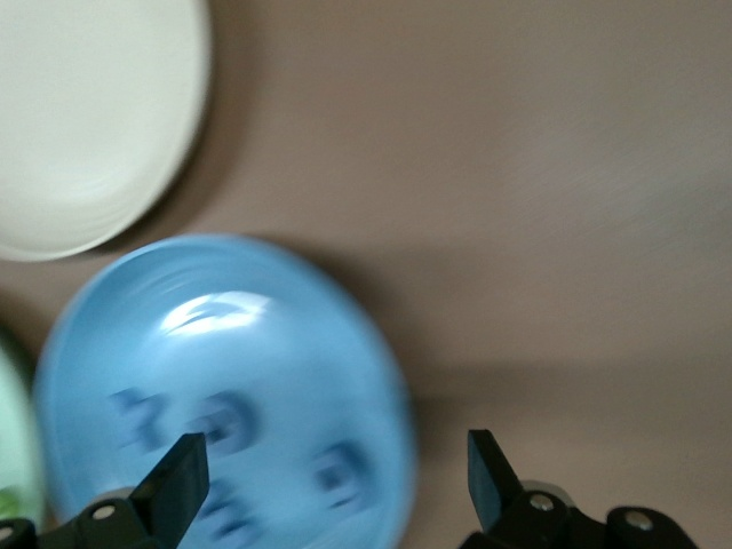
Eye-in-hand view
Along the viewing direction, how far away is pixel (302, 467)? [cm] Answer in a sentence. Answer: The camera is 23.0 cm from pixel (302, 467).
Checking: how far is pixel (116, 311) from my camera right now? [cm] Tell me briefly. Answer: Somewhere near 23.6 cm.
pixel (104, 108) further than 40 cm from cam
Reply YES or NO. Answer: NO
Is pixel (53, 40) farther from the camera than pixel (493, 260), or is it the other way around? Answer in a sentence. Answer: Pixel (53, 40) is more distant.
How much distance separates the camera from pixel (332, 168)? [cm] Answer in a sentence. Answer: The camera is 21.6 cm from pixel (332, 168).
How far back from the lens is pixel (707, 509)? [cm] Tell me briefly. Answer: Estimated at 18.9 cm.
